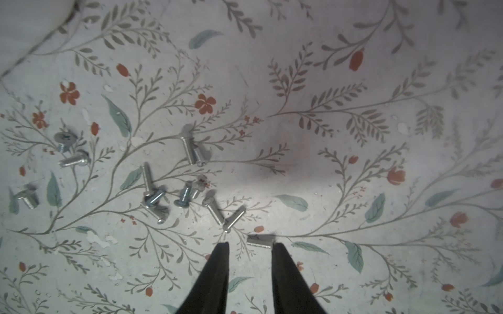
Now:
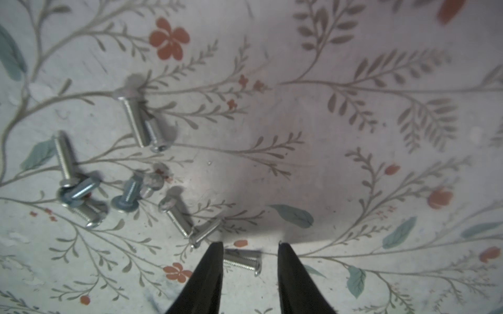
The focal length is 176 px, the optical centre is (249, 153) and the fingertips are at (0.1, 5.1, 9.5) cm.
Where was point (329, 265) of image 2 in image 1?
[329, 242]
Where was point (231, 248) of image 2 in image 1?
[252, 234]
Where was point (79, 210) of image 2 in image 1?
[153, 212]
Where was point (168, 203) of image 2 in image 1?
[207, 200]
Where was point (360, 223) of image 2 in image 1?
[343, 203]
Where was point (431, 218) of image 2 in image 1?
[395, 192]
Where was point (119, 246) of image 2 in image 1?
[175, 240]
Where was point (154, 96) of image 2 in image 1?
[197, 134]
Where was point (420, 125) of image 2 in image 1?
[362, 128]
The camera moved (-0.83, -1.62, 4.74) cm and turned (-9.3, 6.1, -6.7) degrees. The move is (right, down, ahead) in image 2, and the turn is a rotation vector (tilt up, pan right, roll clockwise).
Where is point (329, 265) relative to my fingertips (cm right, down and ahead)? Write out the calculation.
Match in image 1: (329, 242)
Lens distortion: small
Corrected for the turn = (329, 242) rotated by (9.3, -6.1, 6.7) degrees = (295, 213)
Disparity in y = 213 − 265 = -52 px
Pixels from centre = 213 − 153 = 60 px
Depth = (focal length × move down − pixels from centre × move ahead) ÷ disparity = (176 × (-1.62) − 60 × 4.74) ÷ (-52) = (-285.12 − 284.4) ÷ (-52) = -569.52 ÷ (-52) = 11.0 cm
Right of the camera ≈ 5.0 cm
Down from the camera ≈ 6.6 cm
Offset = (right, down, depth) − fingertips = (5.0, 6.6, 11.0) − (0.1, 5.1, 9.5) = (4.9, 1.5, 1.5) cm
Would the fingertips close on that exact spot? no
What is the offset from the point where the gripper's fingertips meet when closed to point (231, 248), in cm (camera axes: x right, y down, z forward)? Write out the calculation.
Match in image 1: (252, 234)
Lens distortion: small
Corrected for the turn = (252, 234) rotated by (9.3, -6.1, 6.7) degrees = (226, 201)
Disparity in y = 201 − 248 = -47 px
Pixels from centre = 201 − 153 = 48 px
Depth = (focal length × move down − pixels from centre × move ahead) ÷ disparity = (176 × (-1.62) − 48 × 4.74) ÷ (-47) = (-285.12 − 227.52) ÷ (-47) = -512.64 ÷ (-47) = 10.9 cm
Right of the camera ≈ -1.1 cm
Down from the camera ≈ 5.5 cm
Offset = (right, down, depth) − fingertips = (-1.1, 5.5, 10.9) − (0.1, 5.1, 9.5) = (-1.2, 0.4, 1.4) cm
Would the fingertips close on that exact spot? maybe
